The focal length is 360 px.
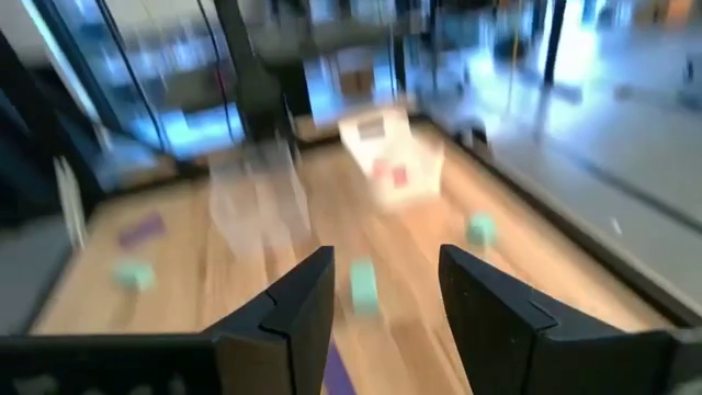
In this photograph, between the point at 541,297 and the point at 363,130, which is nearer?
the point at 541,297

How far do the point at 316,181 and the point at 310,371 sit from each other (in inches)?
24.66

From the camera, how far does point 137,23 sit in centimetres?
250.0

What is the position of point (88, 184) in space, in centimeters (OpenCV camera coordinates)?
(-52.4, -2.7, 68.4)

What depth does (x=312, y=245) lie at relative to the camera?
0.546 metres

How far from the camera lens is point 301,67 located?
41.05 inches

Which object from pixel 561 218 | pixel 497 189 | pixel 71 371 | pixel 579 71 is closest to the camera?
pixel 71 371

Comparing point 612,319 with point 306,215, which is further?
point 306,215

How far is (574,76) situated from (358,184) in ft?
10.922

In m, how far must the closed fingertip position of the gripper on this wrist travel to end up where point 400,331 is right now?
0.330

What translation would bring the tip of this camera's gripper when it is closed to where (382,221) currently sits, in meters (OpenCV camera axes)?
(0.029, 0.017, 0.463)

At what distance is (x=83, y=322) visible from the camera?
47.4cm

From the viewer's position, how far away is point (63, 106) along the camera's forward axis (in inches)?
24.58

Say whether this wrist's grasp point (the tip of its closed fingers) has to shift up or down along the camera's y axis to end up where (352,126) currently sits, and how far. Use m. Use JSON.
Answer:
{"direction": "up", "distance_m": 0.158}

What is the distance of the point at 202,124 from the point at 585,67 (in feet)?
11.660

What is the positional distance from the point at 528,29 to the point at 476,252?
375.0cm

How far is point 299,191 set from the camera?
2.046 ft

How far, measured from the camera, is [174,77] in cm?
116.7

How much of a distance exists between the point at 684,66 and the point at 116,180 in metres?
4.164

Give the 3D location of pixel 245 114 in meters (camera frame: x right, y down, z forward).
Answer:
(-0.206, -0.155, 0.651)

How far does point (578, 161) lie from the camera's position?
6.932ft

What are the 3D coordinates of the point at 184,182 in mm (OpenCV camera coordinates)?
(-367, -35, 752)

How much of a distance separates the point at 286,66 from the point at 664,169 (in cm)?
212.2

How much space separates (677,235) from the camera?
1.555m

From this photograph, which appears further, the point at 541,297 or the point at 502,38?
the point at 502,38

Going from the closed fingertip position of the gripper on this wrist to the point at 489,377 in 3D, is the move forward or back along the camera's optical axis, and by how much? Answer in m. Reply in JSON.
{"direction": "back", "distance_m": 0.034}

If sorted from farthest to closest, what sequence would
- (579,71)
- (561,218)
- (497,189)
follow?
(579,71), (497,189), (561,218)
